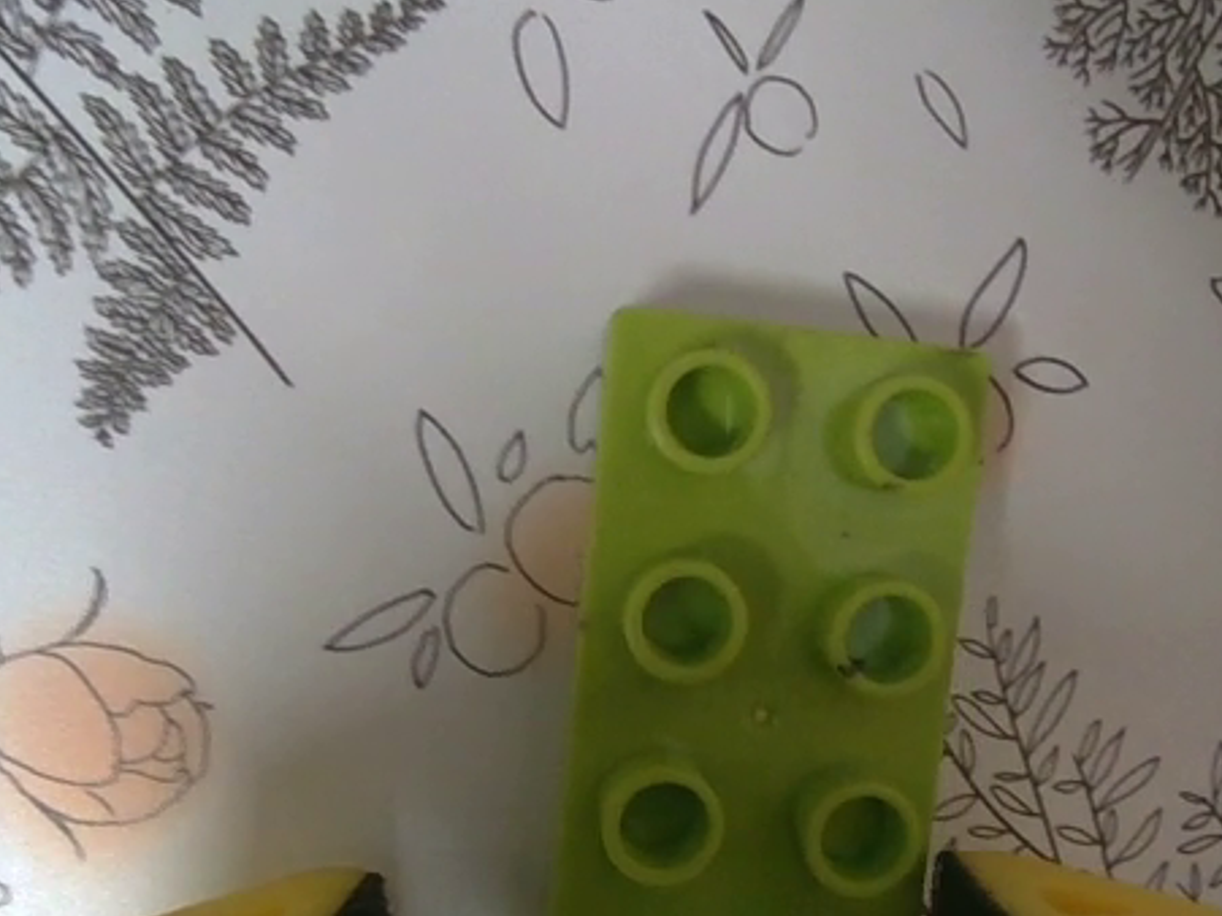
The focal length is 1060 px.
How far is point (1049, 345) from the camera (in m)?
0.097
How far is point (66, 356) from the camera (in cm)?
8.8
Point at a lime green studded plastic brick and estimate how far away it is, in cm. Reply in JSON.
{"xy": [787, 470], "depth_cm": 8.7}
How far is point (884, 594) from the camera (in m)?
0.087
